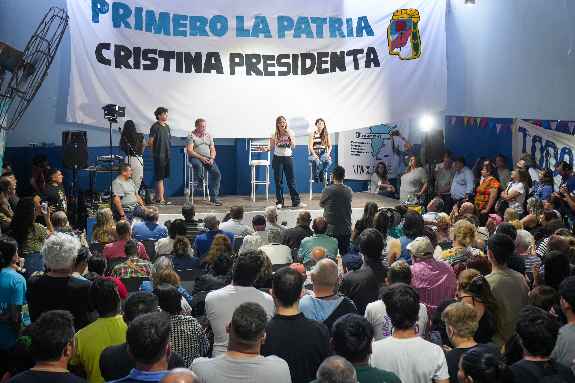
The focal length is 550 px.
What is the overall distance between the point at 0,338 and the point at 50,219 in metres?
3.31

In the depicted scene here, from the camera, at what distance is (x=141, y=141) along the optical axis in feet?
28.7

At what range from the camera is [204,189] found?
31.1 ft

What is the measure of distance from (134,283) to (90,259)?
37 centimetres

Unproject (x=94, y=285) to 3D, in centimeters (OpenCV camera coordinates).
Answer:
(-98, 48, 280)

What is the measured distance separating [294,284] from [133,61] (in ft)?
23.6

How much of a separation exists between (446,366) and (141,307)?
1452 mm

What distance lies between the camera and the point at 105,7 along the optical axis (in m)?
8.66

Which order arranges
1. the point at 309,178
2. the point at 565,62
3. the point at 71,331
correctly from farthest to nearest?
1. the point at 309,178
2. the point at 565,62
3. the point at 71,331

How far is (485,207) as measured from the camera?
8.26 meters

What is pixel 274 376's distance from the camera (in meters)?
2.23

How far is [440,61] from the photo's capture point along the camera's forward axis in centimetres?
1013

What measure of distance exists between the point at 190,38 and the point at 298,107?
2162 mm

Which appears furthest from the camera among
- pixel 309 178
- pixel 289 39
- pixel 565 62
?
pixel 309 178

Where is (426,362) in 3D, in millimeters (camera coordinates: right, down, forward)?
(627, 773, 2480)

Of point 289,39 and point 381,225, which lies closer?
point 381,225

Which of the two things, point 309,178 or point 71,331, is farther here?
point 309,178

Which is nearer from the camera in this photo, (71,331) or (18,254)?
(71,331)

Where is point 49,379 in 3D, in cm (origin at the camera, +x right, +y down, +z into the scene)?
(-92, 73, 212)

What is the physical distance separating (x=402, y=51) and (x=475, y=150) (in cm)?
221

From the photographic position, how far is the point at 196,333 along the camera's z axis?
9.50 feet

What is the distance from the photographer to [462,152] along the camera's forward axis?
33.0ft

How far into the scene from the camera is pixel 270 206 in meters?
6.86
